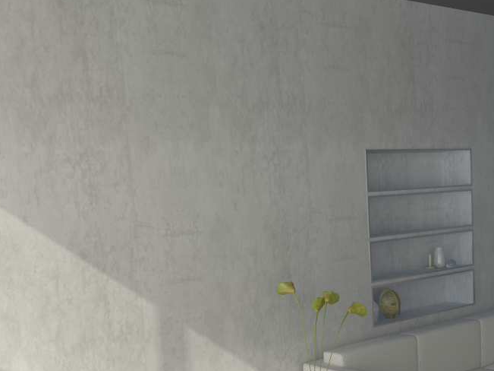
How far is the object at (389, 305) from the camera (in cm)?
401.0
